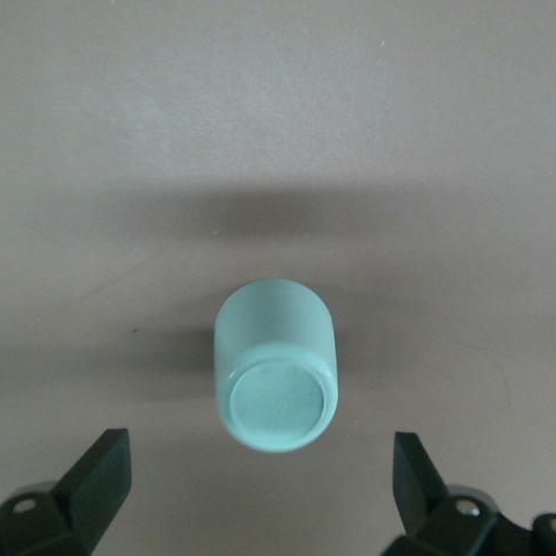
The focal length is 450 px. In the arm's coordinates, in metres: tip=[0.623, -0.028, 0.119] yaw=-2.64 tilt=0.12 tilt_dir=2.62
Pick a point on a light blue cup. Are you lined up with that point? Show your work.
Light blue cup: at (273, 336)
Going straight down, the gripper lands at: (265, 393)
Offset right in the picture: about 0.005 m
Offset up in the picture: about 0.021 m
Picture right, in the arm's axes = (cos(yaw), sin(yaw)) = (cos(-2.64), sin(-2.64)) = (-0.877, -0.481)
Picture up, in the arm's axes = (-sin(yaw), cos(yaw)) = (0.481, -0.877)
Move = offset right * picture right + offset up * picture up = 0.005 * (-0.877, -0.481) + 0.021 * (0.481, -0.877) = (0.006, -0.021) m
Target = tip + move = (0.623, -0.028) + (0.006, -0.021) = (0.629, -0.049) m
Length of the move = sqrt(0.006^2 + (-0.021)^2) = 0.022 m
Lined up (within 0.02 m)? 0.022 >= 0.02, so no
